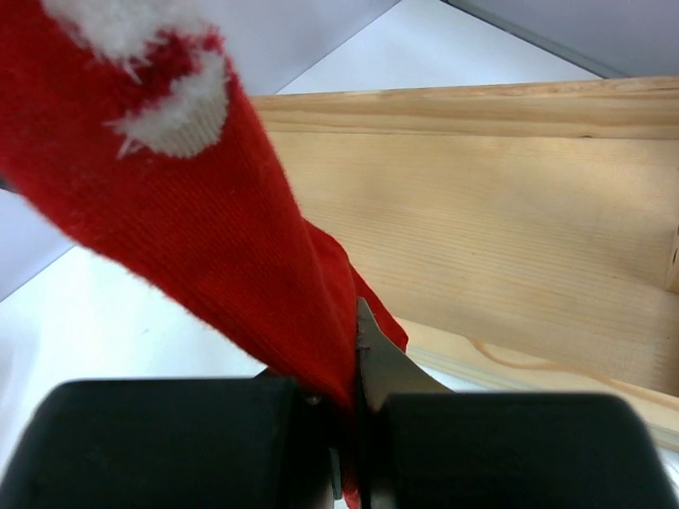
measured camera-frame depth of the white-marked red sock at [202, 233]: 6.1 centimetres.
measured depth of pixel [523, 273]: 30.6 centimetres.
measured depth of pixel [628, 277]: 27.5 centimetres.
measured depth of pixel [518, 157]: 35.9 centimetres.
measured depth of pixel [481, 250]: 33.0 centimetres.
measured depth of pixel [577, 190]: 32.1 centimetres.
